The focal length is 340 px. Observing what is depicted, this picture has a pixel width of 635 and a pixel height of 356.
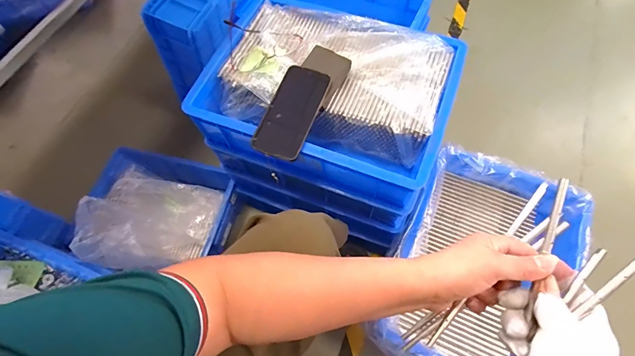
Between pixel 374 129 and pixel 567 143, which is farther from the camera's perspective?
pixel 567 143

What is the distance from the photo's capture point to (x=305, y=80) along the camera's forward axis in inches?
21.51

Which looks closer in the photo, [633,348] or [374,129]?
[374,129]

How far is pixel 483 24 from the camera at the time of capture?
1.177 meters

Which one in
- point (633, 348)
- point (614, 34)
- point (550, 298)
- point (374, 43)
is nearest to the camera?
point (550, 298)

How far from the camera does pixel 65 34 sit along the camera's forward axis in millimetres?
1124

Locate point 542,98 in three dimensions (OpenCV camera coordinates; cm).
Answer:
(68.0, -24.2, 104.1)

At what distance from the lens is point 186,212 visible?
0.807 metres

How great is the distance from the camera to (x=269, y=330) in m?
0.319

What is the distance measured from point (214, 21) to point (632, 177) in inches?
43.73

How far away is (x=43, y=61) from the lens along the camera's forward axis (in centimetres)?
113.7

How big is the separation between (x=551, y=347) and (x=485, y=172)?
0.474 meters

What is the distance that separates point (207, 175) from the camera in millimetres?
841

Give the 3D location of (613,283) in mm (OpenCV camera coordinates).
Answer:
(260, 93, 303)

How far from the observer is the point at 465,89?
3.523 feet

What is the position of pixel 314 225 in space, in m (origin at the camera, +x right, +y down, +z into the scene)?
(-0.003, 0.059, 0.428)

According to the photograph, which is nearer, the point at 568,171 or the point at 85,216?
the point at 85,216

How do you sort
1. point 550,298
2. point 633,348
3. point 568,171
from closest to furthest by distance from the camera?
point 550,298
point 633,348
point 568,171

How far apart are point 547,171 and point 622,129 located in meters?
0.281

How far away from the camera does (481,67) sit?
110.4 centimetres

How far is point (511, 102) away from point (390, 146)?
26.75 inches

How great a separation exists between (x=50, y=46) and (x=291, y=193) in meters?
0.984

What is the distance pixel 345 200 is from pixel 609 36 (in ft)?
3.467
